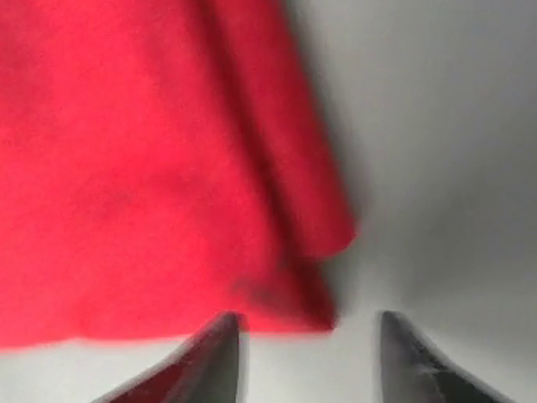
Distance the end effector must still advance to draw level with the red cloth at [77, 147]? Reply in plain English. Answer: 3.9 centimeters along the approach axis.
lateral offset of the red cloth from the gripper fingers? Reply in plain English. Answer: 6.0 centimeters to the left, more or less.
